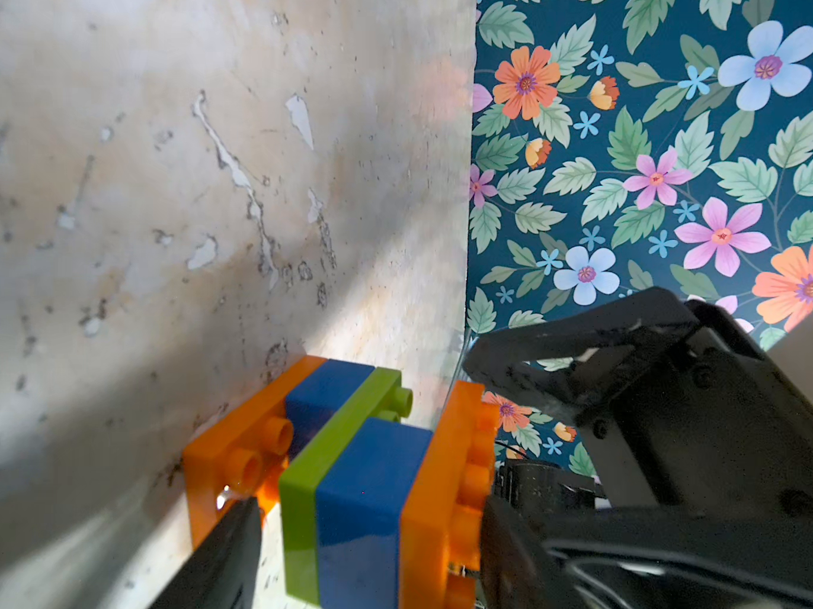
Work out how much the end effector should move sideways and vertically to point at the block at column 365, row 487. Left 2 mm, then up 16 mm.
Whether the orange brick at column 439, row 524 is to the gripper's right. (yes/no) Yes.
